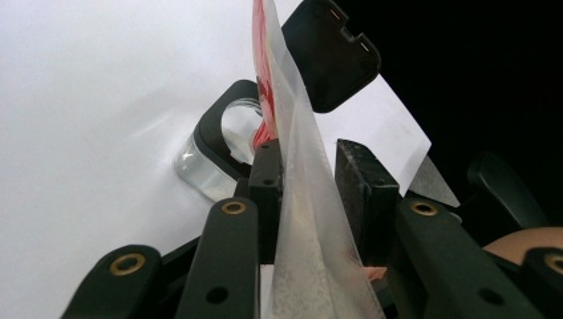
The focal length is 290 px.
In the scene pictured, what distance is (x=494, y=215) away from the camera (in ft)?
1.22

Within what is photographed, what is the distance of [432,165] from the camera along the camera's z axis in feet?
4.19

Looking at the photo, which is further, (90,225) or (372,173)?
(90,225)

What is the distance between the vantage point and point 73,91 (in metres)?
0.24

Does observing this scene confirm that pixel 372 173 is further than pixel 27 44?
No

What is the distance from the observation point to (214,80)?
0.31 m

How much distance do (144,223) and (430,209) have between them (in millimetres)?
222

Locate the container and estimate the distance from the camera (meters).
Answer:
(213, 156), 0.199 meters

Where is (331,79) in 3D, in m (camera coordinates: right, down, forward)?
(0.036, -0.059, 0.210)

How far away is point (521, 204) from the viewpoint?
0.38m

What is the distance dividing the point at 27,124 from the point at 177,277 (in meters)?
0.23

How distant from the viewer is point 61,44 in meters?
0.24

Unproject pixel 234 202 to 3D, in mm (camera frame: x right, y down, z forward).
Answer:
(-13, 11, 77)

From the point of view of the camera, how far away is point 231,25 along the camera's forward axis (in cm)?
34.8

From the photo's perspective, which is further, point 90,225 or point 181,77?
point 181,77

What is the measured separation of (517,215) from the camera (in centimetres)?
36.4

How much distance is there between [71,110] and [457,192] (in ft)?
4.57

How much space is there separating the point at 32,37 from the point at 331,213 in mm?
289

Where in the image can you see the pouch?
(302,200)
